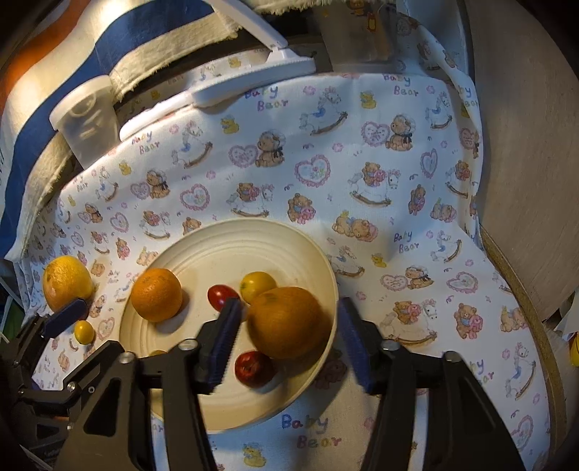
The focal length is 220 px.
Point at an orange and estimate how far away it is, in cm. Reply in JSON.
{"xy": [286, 323], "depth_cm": 10.3}
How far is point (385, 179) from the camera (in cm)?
19.6
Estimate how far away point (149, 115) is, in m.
0.197
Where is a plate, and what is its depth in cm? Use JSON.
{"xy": [232, 232], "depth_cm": 22.1}
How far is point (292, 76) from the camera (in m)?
0.165
